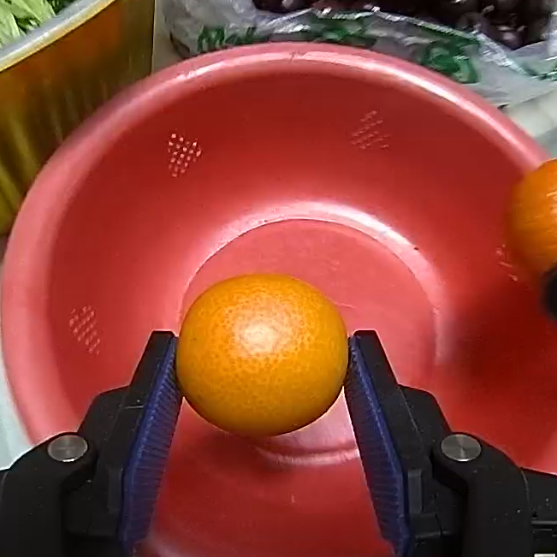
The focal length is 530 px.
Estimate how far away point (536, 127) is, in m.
0.27
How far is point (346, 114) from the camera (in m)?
0.21
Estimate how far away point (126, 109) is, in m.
0.18
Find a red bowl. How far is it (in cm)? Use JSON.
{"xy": [361, 176], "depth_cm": 22.2}
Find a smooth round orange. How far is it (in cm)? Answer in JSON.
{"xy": [261, 342], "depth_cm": 10.1}
